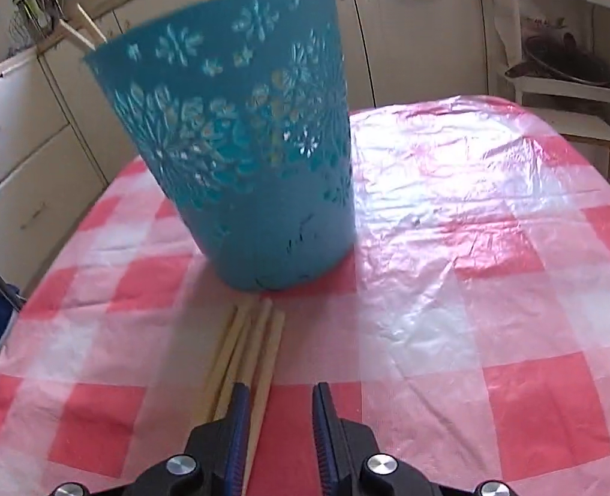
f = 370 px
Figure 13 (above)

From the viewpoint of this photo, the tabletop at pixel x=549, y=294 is 6.7 inches away.
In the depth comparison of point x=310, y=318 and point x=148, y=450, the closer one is point x=148, y=450.
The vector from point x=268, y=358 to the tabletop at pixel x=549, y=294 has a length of 6.2 inches.
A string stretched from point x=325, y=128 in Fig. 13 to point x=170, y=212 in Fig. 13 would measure 7.7 inches.
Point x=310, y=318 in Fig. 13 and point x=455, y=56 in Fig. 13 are 42.6 inches apart.
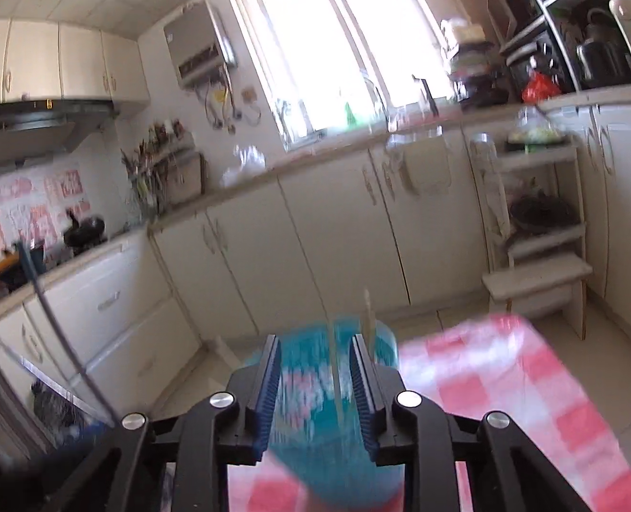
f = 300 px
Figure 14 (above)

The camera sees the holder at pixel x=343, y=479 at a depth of 6.7 inches.
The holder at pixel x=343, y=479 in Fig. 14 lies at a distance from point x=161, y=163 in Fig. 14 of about 76.5 inches.
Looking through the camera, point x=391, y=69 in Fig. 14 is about 55.9 inches away.
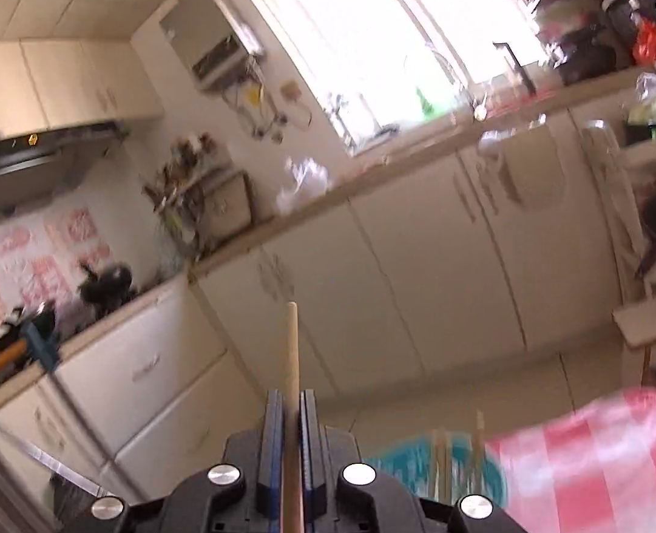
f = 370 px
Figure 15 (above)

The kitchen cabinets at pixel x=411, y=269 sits 45.5 inches from the camera.
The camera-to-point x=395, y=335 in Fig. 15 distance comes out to 49.5 inches.
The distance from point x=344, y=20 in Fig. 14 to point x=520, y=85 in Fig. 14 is 42.0 inches.
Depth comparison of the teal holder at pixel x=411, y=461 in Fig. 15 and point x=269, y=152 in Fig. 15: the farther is point x=269, y=152 in Fig. 15.
